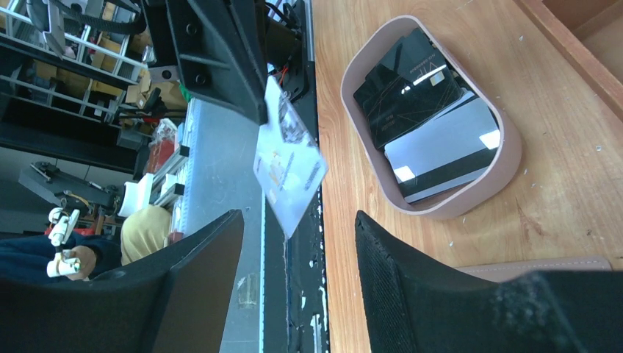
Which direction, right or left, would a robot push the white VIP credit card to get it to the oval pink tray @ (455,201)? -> right
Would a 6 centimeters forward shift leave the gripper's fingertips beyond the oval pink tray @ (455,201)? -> yes
